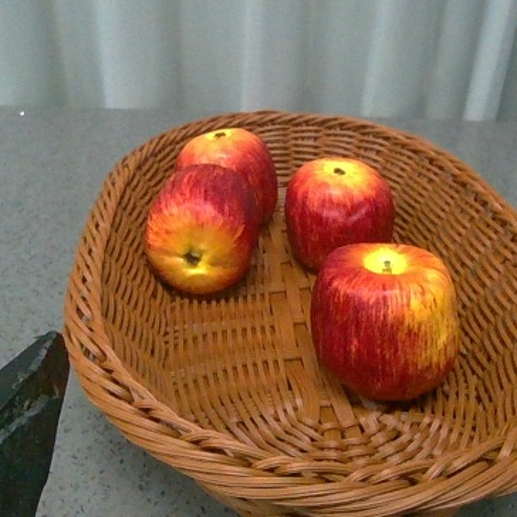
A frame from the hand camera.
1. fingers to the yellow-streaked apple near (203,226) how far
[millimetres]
207 mm
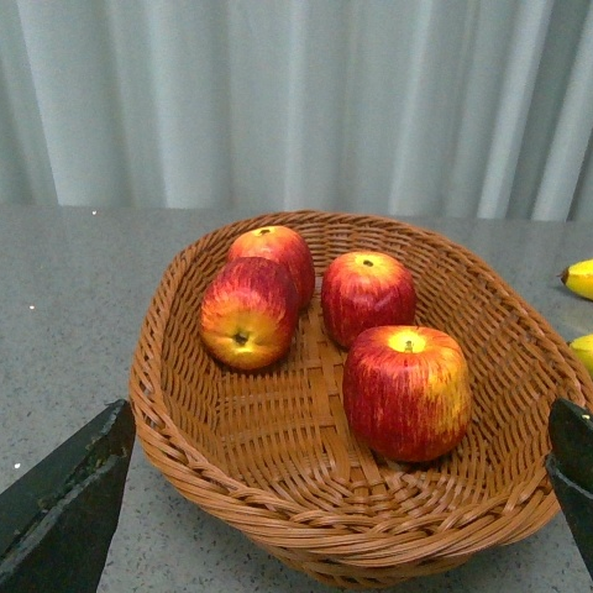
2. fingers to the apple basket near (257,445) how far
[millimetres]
188 mm
